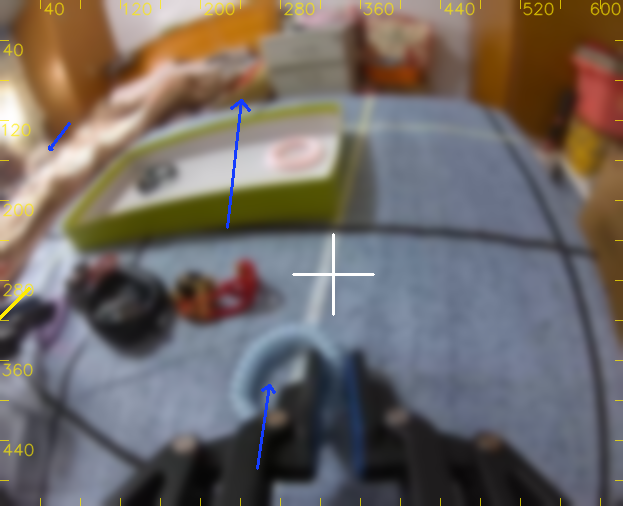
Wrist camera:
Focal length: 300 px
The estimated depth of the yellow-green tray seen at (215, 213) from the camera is 19.6 cm.
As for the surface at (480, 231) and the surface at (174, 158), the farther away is the surface at (174, 158).
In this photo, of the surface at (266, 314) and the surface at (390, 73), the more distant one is the surface at (390, 73).
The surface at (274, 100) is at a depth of 132.1 cm.
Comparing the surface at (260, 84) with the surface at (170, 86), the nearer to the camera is the surface at (170, 86).
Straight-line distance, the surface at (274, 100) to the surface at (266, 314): 142.1 cm.
